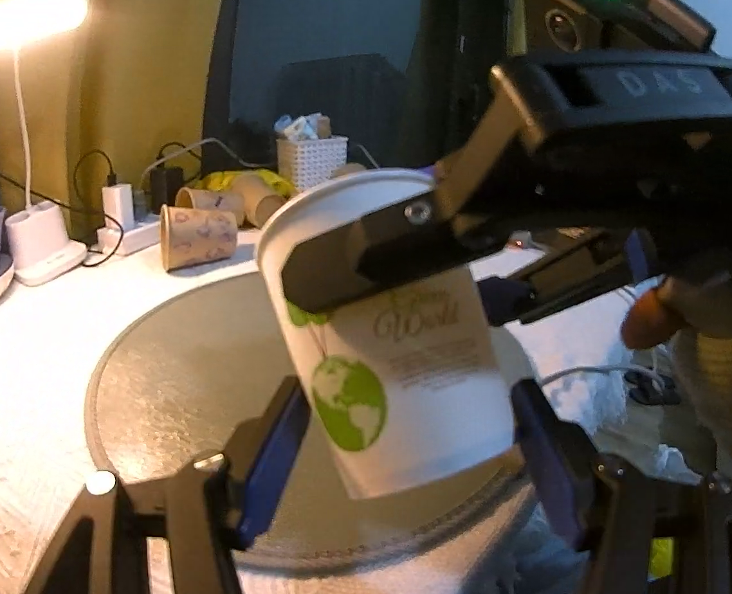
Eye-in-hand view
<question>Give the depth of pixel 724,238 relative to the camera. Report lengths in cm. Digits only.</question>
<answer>7.1</answer>
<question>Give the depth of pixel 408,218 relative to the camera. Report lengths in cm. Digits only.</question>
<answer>8.0</answer>
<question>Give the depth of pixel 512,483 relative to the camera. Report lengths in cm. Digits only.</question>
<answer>17.0</answer>
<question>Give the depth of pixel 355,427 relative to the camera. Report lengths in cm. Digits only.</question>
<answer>9.6</answer>
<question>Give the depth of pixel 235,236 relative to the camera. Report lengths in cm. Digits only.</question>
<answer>41.9</answer>
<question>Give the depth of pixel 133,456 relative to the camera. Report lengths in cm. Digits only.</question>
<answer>17.0</answer>
